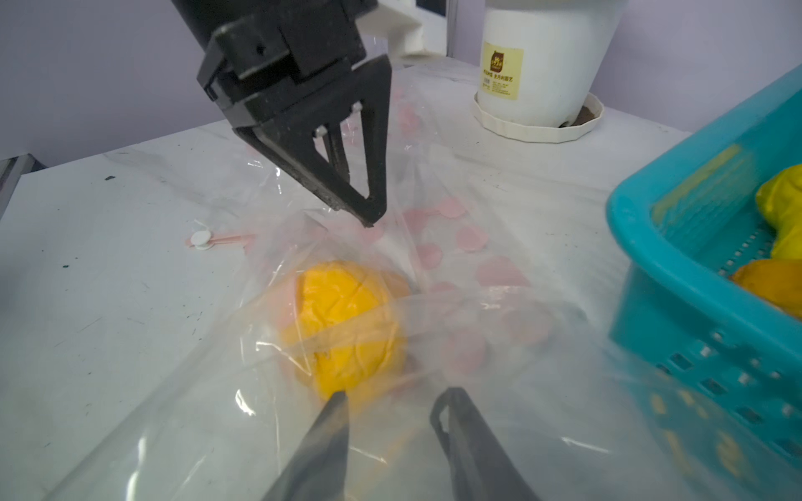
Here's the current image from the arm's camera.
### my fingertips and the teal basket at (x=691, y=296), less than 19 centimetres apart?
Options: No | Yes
Yes

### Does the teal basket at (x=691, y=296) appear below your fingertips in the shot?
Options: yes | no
no

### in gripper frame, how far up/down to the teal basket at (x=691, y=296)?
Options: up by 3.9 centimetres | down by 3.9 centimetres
up by 3.9 centimetres

